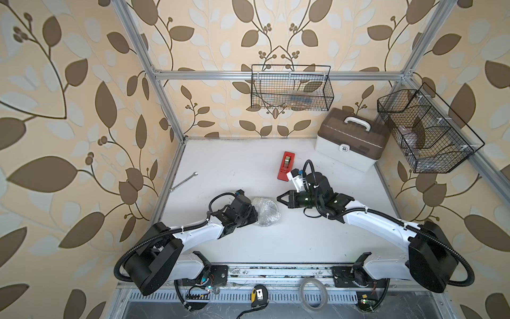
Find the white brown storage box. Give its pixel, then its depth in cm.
(357, 142), 92.7 cm
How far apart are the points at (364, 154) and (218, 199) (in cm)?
72.7
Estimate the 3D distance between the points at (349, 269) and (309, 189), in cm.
39.7
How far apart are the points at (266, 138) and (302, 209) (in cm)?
63.1
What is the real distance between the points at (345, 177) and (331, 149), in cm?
17.3
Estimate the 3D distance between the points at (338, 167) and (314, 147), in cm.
17.9
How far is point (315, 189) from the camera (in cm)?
61.9
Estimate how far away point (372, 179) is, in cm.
103.9
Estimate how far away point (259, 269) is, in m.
0.771
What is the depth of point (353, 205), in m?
0.582
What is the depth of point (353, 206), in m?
0.582
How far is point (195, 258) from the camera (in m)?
0.633
